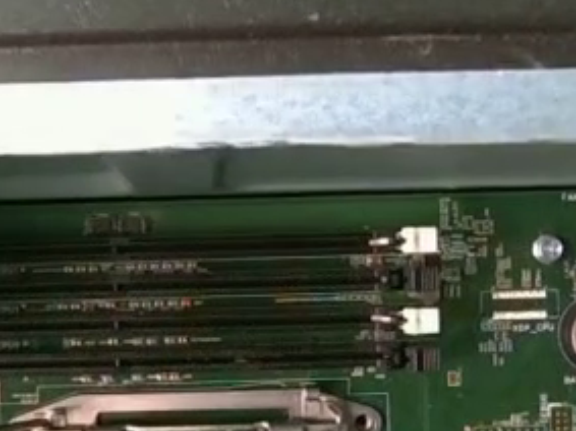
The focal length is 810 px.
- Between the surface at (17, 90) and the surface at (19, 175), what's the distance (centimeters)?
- Close to 13.7 centimeters.
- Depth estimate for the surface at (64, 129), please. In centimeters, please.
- I'd estimate 7.2 centimeters.
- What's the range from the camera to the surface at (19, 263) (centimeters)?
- 21.5 centimeters.
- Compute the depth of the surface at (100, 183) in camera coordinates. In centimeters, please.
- The surface at (100, 183) sits about 20.9 centimeters away.
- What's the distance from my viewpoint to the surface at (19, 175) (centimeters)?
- Roughly 20.2 centimeters from the viewpoint.
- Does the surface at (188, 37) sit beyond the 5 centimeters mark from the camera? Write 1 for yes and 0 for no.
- 1
